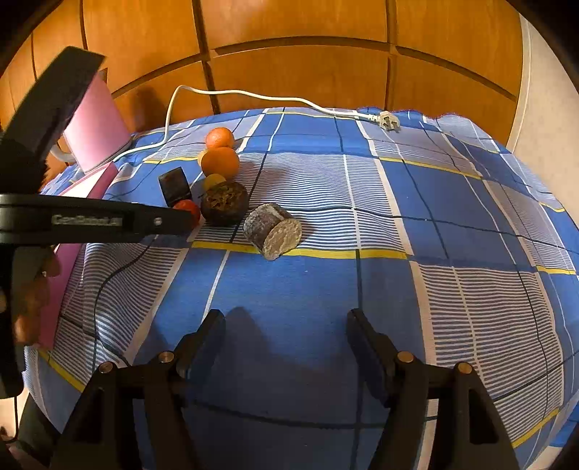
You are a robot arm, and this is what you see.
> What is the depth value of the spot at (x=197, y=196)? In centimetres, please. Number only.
21.5
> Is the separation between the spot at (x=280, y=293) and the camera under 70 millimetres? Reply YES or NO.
NO
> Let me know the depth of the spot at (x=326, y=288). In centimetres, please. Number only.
13.5
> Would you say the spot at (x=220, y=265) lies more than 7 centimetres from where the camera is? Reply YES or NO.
YES
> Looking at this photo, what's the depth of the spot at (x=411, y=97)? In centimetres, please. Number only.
33.1
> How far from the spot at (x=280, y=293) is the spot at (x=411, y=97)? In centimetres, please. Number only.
49.0
